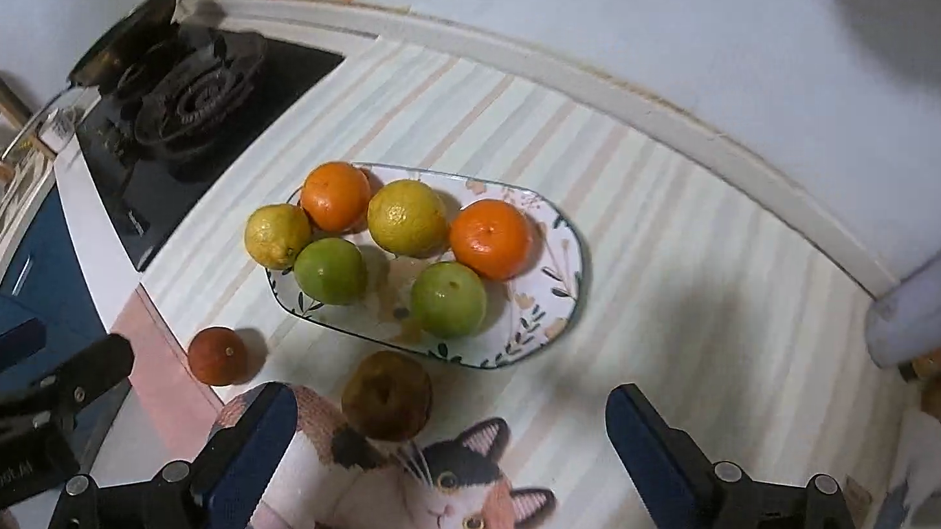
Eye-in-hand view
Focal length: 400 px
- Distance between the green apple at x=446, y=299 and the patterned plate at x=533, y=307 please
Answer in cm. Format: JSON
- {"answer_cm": 8.3}
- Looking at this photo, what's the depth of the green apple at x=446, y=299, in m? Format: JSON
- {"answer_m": 0.264}
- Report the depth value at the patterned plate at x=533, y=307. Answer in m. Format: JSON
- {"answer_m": 0.311}
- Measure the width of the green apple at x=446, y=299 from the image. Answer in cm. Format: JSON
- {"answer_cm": 5.2}
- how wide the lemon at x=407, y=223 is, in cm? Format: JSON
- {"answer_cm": 6.0}
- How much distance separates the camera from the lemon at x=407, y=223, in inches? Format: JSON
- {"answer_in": 11.7}
